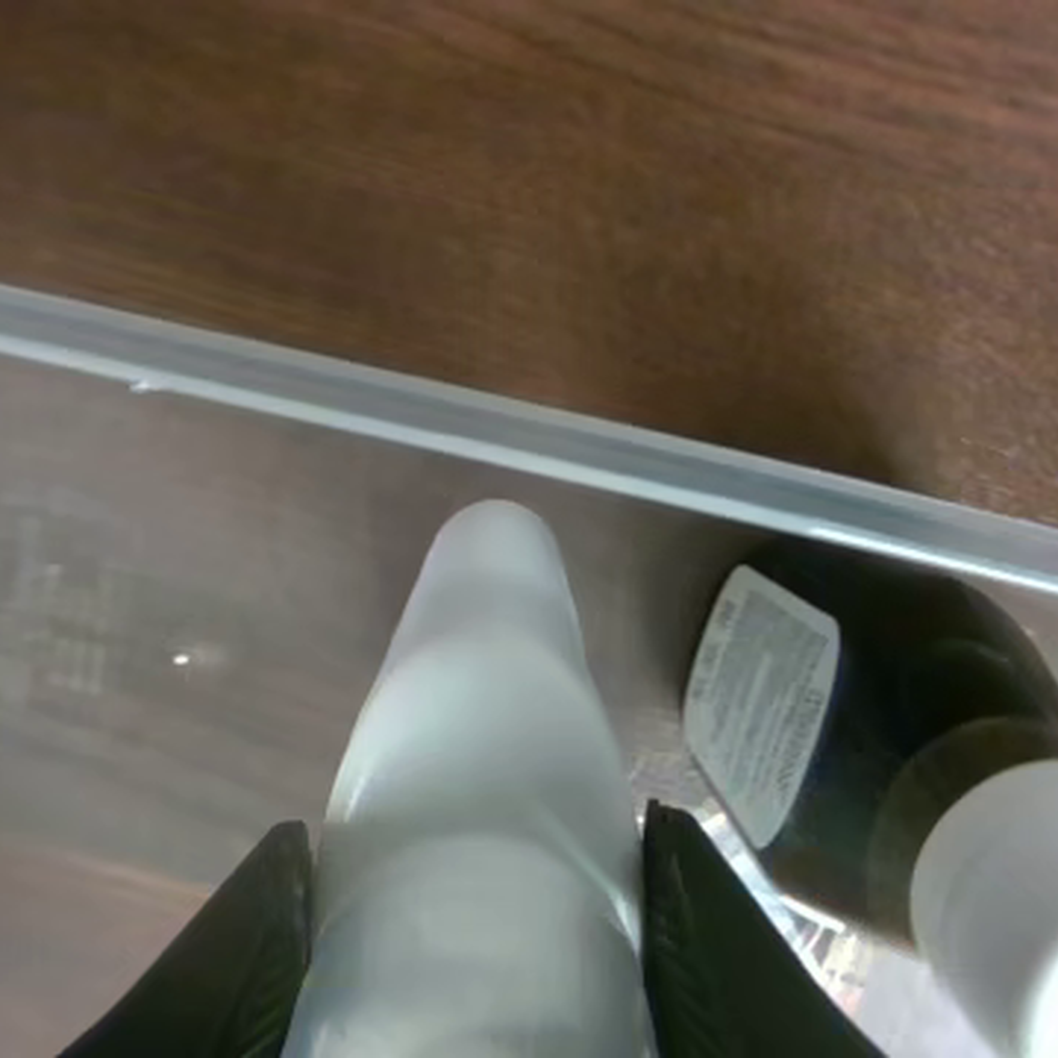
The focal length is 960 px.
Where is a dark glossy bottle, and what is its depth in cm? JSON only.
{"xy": [871, 695], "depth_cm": 12.1}
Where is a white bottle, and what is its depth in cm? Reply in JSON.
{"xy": [480, 836], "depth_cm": 8.7}
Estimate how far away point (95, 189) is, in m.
0.188
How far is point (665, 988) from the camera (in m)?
0.078
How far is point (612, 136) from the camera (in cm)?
18.0
